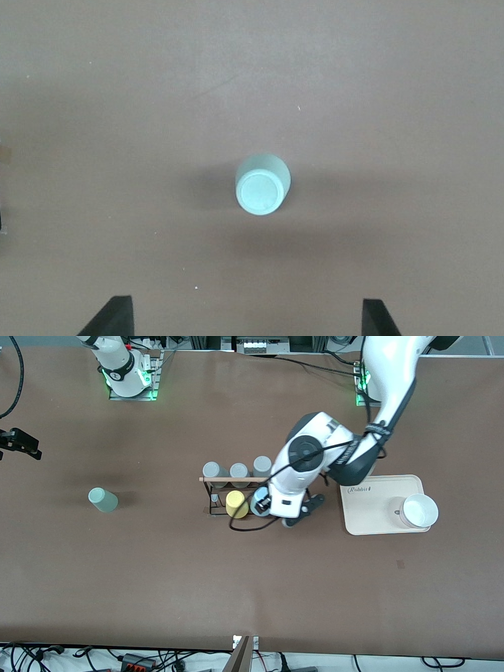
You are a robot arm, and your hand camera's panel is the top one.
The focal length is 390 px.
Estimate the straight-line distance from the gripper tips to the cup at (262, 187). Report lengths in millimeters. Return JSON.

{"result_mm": 299}

